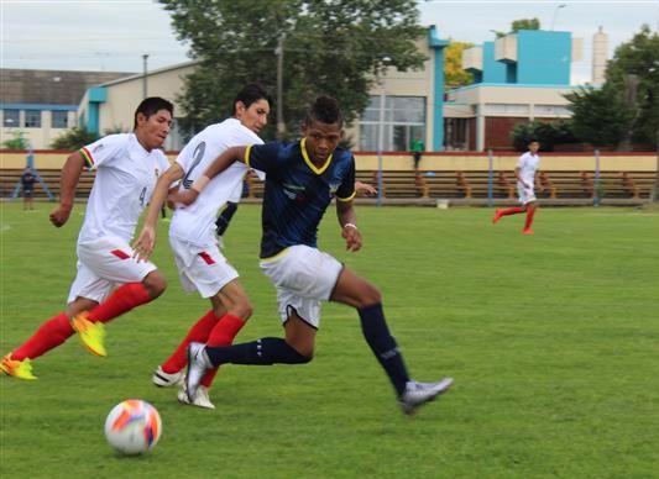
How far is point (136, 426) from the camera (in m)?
5.65
